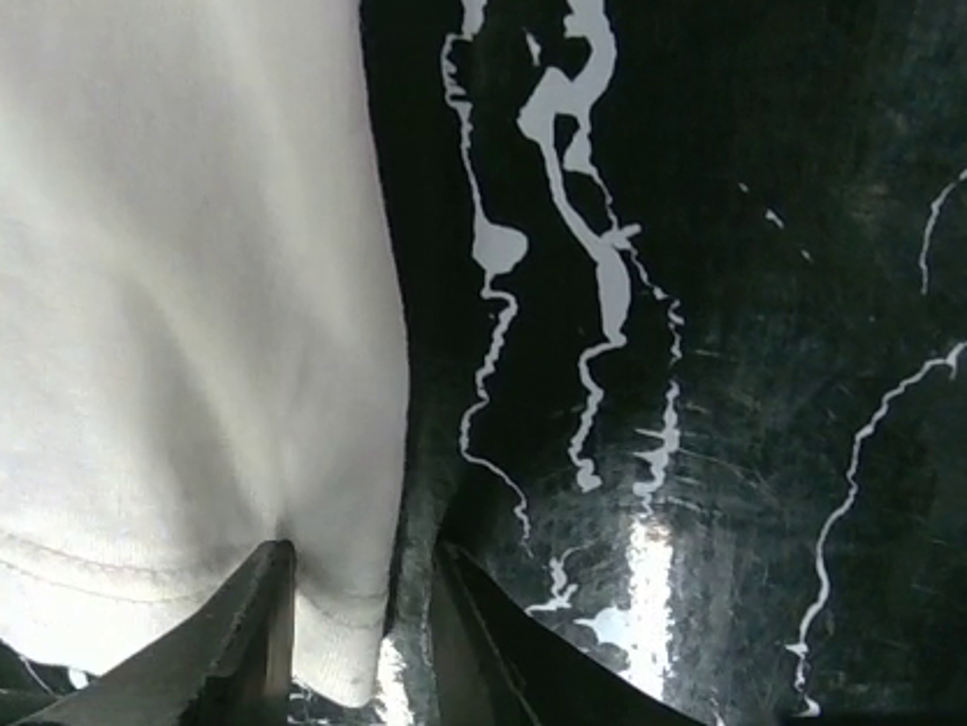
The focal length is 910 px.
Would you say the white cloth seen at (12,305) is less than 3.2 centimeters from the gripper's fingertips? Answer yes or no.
no
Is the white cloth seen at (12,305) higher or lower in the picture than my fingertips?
higher
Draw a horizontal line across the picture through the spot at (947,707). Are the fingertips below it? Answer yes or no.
no
